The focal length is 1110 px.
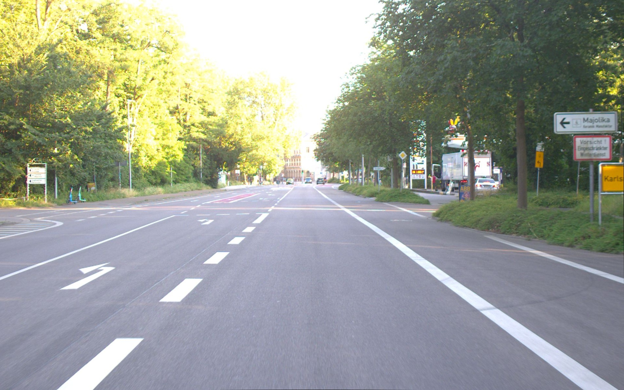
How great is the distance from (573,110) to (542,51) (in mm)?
1829

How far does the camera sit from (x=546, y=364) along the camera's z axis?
9.32 meters

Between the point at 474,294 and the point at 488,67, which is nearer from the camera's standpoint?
the point at 474,294

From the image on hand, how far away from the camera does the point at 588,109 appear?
95.7 feet

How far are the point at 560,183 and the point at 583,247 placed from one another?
158ft

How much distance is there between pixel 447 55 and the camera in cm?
3000

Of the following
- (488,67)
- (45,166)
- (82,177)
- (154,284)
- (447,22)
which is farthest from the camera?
(82,177)

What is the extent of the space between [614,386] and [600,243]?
54.5 ft

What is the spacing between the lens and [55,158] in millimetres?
67843

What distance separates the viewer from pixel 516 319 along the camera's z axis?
1236 centimetres

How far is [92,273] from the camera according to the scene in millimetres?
18334

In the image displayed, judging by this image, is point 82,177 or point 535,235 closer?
point 535,235

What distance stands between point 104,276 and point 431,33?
49.5 ft

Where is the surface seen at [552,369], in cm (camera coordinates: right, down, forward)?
(197, 144, 905)

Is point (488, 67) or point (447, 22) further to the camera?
point (488, 67)

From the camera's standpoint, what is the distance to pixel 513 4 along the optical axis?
31150mm

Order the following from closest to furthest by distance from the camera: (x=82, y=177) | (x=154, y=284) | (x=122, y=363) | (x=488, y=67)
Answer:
1. (x=122, y=363)
2. (x=154, y=284)
3. (x=488, y=67)
4. (x=82, y=177)

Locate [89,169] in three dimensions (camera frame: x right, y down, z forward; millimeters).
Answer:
(-14122, -1352, 71380)

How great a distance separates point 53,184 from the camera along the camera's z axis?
71360mm

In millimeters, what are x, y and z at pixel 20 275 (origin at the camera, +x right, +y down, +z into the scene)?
(-4789, 1386, 18458)

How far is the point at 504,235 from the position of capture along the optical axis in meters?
30.3

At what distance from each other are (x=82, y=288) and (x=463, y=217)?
2390 centimetres

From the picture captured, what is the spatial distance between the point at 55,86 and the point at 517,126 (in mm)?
40060
